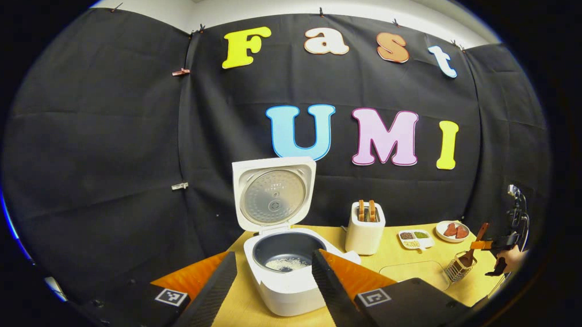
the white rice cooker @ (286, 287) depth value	268 mm
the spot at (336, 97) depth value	807 mm
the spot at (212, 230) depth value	959 mm
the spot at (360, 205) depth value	613 mm
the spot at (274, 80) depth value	827 mm
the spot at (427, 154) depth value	760 mm
